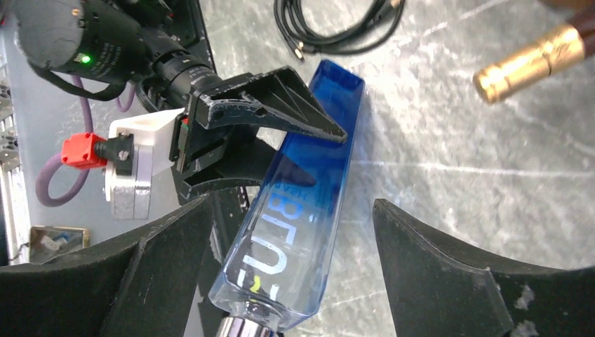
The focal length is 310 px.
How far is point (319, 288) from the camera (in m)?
0.177
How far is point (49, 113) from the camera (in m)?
0.610
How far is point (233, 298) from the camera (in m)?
0.167
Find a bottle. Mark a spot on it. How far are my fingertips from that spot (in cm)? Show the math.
Where the fingertips would meet: at (291, 205), depth ≈ 14.9 cm
Bottle: at (267, 289), depth ≈ 16.7 cm
Ahead = object depth - fingertip depth = 16.7 - 14.9 = 1.8 cm
Right of the fingertips ≈ -1.4 cm
Down from the fingertips ≈ 4.8 cm
Distance = √(ahead² + right² + down²) = √(1.8² + (-1.4)² + 4.8²) = 5.3 cm
